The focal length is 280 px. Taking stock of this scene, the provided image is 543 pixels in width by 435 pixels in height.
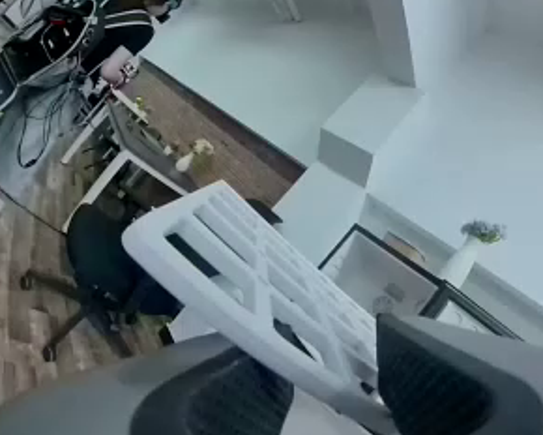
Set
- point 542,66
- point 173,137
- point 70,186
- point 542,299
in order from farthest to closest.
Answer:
1. point 173,137
2. point 70,186
3. point 542,66
4. point 542,299

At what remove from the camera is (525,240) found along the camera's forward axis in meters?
0.906

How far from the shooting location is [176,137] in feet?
9.174

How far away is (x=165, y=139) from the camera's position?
2890 mm

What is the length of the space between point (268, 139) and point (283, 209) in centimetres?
65.6

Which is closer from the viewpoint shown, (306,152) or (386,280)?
(386,280)

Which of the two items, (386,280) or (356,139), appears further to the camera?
(356,139)

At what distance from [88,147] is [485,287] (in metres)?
3.990

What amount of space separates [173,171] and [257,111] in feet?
2.681

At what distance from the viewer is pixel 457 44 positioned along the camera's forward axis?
1.233 m

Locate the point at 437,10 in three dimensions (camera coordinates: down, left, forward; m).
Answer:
(-1.009, -0.776, 0.996)

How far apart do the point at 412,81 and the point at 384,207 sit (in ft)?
2.343

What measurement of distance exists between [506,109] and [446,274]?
41.09 inches

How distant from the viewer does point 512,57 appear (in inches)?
45.81

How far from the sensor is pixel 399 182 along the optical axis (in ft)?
4.295

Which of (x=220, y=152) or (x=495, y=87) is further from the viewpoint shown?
(x=220, y=152)

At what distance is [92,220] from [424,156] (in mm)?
1634

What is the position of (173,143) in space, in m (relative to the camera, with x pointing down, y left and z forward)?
(-0.700, 0.974, 2.698)

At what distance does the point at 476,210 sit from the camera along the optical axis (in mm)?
1059

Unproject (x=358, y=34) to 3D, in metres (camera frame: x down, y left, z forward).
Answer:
(-1.559, -0.698, 2.019)

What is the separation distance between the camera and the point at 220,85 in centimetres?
264.8

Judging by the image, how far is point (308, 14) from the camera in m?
2.582

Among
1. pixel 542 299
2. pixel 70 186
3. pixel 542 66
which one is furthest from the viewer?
pixel 70 186
